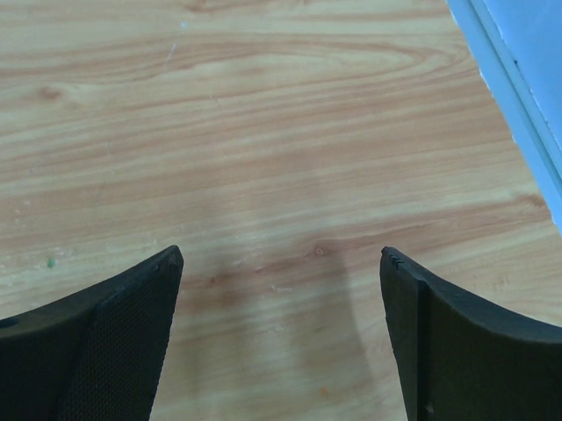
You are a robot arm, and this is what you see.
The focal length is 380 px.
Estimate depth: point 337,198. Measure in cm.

20.2 cm

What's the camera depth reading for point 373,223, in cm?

20.0 cm

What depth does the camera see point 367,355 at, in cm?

17.7 cm

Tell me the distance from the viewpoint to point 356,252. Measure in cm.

19.3 cm

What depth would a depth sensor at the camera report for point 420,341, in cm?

10.3 cm

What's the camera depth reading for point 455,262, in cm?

20.0 cm

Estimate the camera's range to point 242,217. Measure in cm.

19.1 cm

